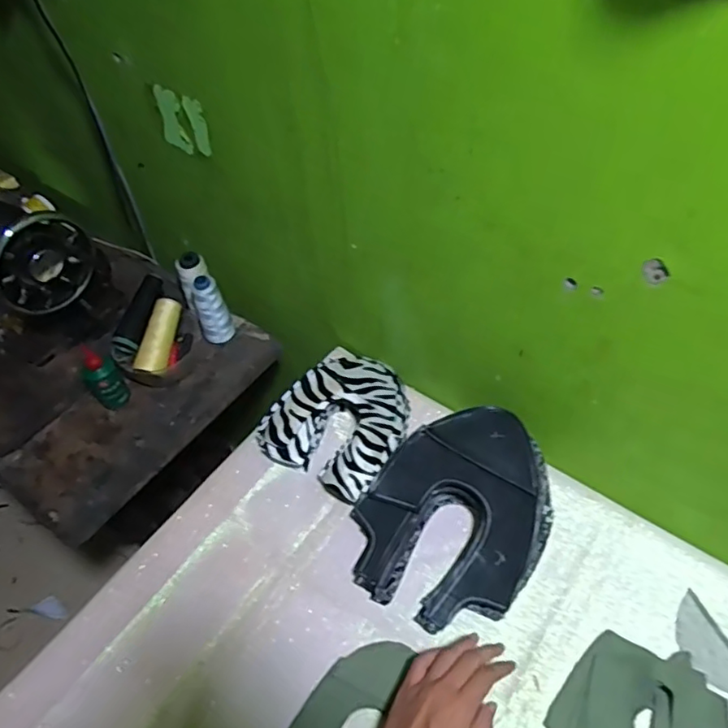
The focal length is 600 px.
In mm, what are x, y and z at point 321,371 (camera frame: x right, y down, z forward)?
(-54, 10, 765)

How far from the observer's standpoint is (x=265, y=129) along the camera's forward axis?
2.251ft

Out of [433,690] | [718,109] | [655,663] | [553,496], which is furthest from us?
[553,496]

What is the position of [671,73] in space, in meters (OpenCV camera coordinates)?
(0.195, -0.184, 0.379)

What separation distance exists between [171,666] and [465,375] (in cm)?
46.2

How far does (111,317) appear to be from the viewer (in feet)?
3.14

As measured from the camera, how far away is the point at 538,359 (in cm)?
63.6

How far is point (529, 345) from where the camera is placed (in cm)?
63.3

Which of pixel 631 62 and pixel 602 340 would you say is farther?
pixel 602 340

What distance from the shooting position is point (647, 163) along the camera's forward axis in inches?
16.90

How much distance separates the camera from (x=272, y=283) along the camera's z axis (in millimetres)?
1003

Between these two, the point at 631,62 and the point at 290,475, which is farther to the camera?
the point at 290,475

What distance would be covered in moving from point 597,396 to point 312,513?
0.36 meters

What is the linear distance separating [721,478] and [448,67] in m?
0.47

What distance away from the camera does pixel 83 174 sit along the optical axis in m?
1.19

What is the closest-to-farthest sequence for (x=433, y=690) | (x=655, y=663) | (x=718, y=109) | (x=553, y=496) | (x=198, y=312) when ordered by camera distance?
(x=718, y=109), (x=433, y=690), (x=655, y=663), (x=553, y=496), (x=198, y=312)

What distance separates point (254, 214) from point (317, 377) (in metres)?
0.28

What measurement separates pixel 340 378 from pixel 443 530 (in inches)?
8.78

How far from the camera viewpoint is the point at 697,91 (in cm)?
37.6

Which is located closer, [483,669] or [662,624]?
[483,669]

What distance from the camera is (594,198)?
18.80 inches

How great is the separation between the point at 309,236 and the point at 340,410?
0.775 feet

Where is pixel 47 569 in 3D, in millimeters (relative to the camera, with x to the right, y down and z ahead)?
(-813, 529, 1540)
